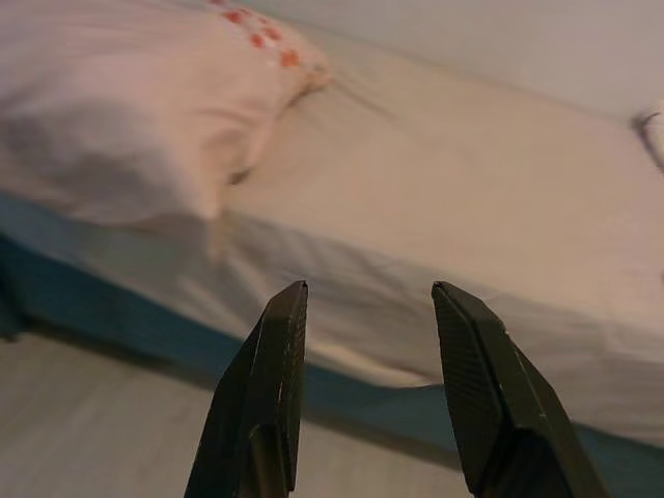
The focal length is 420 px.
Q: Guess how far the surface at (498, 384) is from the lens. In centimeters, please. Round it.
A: 7 centimeters
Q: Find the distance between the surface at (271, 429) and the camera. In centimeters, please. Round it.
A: 7 centimeters
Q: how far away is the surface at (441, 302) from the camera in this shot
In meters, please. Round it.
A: 0.11 meters
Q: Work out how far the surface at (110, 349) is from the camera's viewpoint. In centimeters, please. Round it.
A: 88 centimeters
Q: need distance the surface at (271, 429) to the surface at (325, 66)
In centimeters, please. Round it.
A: 89 centimeters
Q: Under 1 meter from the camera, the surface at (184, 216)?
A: yes
